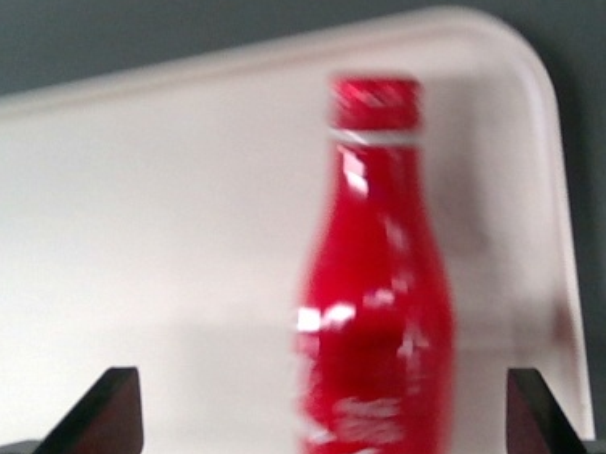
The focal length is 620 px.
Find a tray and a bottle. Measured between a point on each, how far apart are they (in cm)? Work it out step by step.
Tray: at (76, 232), depth: about 29.1 cm
Bottle: at (376, 329), depth: about 19.8 cm
Offset in the image plane: about 14.0 cm
Depth offset = 29.1 - 19.8 = 9.3 cm
Straight-line distance = sqrt(offset in the image plane^2 + depth offset^2) = sqrt(14.0^2 + 9.3^2) = 16.8 cm
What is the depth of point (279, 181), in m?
0.253
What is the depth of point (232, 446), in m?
0.269
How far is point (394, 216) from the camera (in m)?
0.204
